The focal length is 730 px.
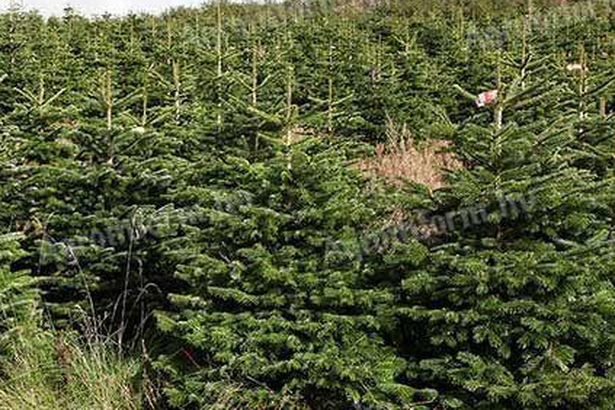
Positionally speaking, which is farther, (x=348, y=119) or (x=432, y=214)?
(x=348, y=119)

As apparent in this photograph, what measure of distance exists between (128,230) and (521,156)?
2781 mm

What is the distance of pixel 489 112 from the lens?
542cm

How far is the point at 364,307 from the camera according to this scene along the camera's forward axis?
409 cm

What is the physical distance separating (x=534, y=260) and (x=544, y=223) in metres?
0.34

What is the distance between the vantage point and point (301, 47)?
15711 millimetres

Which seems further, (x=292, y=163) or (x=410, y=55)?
(x=410, y=55)

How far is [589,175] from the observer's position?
442 cm

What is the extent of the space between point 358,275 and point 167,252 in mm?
1266

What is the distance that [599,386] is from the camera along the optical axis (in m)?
3.69

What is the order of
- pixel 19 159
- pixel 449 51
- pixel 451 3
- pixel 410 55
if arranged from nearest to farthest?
pixel 19 159
pixel 410 55
pixel 449 51
pixel 451 3

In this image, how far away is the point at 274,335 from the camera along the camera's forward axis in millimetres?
3951

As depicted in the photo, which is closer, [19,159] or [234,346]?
[234,346]

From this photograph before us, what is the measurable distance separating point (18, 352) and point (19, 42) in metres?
10.4

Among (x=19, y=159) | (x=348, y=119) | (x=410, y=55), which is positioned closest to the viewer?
(x=19, y=159)

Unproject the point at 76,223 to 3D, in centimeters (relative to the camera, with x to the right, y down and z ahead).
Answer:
(-168, 13, 525)

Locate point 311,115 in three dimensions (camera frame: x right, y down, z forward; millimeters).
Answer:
(28, -585, 4769)

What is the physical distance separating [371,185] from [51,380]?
2922 millimetres

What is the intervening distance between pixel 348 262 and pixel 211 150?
5.50 ft

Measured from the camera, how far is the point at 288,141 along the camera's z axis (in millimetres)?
4648

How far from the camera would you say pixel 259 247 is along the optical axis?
4195 millimetres

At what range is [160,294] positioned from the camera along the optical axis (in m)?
5.25

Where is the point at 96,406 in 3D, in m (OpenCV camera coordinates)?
(-1.28, 1.22, 4.42)
